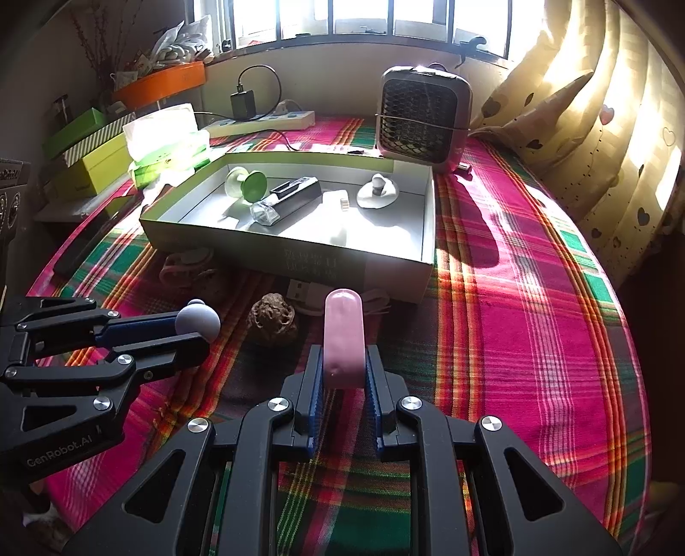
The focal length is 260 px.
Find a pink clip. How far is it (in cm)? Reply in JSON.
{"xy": [343, 319], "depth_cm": 11.6}
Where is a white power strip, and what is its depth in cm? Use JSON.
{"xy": [293, 120], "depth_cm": 42.6}
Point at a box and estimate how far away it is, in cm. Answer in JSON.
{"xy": [300, 248], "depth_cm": 15.1}
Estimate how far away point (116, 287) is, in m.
0.178
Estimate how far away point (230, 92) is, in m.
0.534
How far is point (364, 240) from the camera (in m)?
0.202
